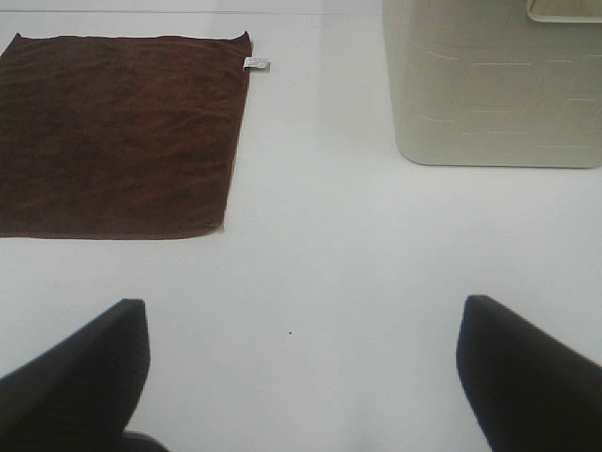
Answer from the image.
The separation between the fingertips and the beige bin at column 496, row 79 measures 13.8 in.
